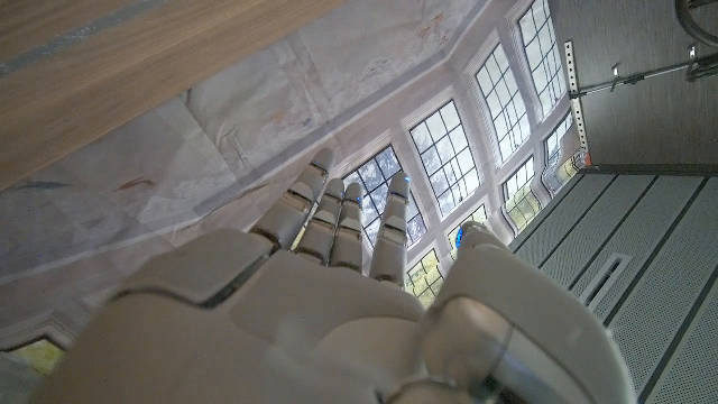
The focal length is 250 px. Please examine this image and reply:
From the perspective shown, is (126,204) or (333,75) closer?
(126,204)

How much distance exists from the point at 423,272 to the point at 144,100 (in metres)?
0.746

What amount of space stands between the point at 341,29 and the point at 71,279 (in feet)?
2.231

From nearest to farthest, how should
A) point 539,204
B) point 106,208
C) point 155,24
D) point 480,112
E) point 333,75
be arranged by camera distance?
point 155,24 → point 106,208 → point 333,75 → point 480,112 → point 539,204

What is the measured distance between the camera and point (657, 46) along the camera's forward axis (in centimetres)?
130.2

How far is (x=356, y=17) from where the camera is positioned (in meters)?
0.574

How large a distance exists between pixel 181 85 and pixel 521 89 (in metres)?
0.922

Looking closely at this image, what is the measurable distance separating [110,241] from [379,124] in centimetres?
57.8

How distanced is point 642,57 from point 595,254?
1025mm

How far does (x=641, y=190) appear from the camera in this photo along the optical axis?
159.7cm

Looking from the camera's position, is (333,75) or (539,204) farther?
(539,204)

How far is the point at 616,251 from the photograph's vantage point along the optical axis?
4.632 feet

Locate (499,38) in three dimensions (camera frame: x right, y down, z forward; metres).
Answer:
(0.412, -0.481, 0.758)

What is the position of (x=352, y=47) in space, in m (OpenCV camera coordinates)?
(-0.025, -0.347, 0.578)

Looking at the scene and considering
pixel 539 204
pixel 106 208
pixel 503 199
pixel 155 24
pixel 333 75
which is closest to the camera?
pixel 155 24

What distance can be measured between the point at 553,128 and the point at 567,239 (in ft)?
3.502

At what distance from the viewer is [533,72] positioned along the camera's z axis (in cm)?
82.4

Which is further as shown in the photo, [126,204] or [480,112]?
[480,112]

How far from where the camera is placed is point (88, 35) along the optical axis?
9.06 inches

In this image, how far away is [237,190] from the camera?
51.8cm

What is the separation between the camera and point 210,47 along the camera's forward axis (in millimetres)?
379

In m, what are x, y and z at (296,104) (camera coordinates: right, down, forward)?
(-0.146, -0.212, 0.545)

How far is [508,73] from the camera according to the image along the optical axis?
2.570 feet
